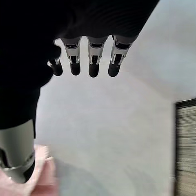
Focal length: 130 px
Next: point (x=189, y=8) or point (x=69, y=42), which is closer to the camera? point (x=69, y=42)
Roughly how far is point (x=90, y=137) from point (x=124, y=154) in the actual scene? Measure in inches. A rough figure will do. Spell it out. seven inches
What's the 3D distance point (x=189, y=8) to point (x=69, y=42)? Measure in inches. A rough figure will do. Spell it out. twenty inches
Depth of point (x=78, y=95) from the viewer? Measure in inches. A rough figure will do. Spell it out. twenty-two inches
